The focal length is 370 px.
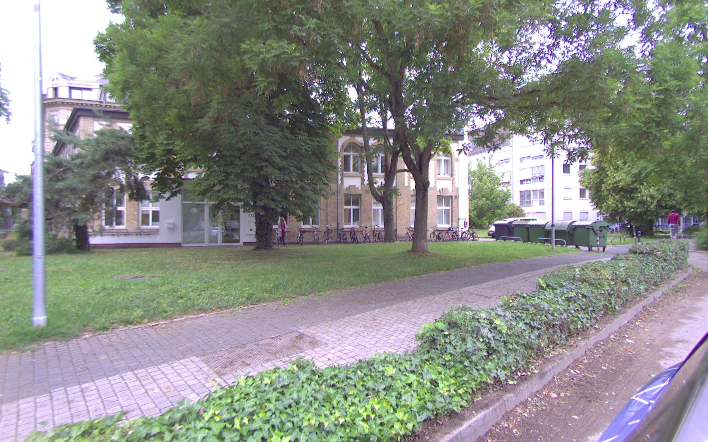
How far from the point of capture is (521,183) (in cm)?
5281

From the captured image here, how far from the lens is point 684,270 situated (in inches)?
387

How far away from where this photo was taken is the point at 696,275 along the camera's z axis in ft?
32.3

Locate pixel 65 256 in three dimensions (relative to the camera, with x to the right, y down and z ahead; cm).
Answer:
(-1161, 155, 1496)

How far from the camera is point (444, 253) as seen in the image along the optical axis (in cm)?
1284

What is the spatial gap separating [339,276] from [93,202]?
41.9 ft

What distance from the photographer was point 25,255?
49.3 ft

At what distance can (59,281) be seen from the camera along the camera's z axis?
838 centimetres

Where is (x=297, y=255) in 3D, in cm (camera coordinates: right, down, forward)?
(-188, 135, 1333)

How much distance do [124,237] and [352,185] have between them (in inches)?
548

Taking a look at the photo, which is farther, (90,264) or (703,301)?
(90,264)

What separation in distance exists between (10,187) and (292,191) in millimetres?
11413

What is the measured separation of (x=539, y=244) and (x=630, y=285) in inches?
534

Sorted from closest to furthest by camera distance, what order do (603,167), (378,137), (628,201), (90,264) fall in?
(378,137)
(90,264)
(628,201)
(603,167)

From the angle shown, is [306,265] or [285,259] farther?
[285,259]

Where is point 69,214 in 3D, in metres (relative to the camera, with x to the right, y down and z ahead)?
(-11.49, -0.08, 15.01)

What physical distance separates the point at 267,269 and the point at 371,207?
1660cm

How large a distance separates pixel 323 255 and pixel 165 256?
6459mm

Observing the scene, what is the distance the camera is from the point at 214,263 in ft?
38.7

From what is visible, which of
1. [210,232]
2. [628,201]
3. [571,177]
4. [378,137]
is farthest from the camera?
[571,177]

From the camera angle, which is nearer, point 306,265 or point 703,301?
point 703,301

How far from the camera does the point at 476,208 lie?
1681 inches

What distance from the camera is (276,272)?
9121 millimetres
